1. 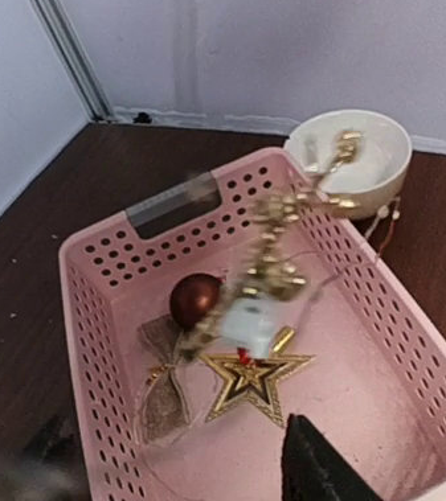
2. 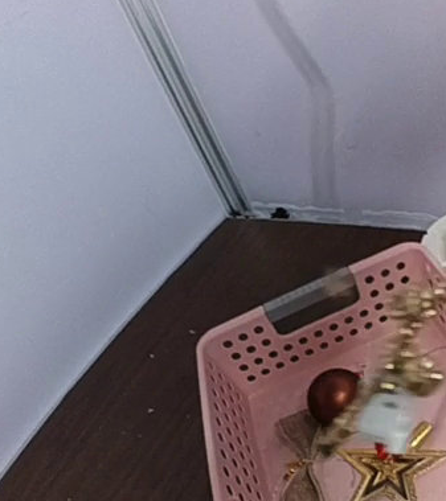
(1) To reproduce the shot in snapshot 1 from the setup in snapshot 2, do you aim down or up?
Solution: Down
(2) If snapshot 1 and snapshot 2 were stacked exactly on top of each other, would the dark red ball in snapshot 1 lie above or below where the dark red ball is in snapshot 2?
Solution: Above
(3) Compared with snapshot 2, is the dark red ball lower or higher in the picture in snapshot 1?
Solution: Higher
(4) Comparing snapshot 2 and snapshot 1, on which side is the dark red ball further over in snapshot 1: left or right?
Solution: Left
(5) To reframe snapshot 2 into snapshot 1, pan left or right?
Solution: Right
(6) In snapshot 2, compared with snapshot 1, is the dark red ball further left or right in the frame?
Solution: Right
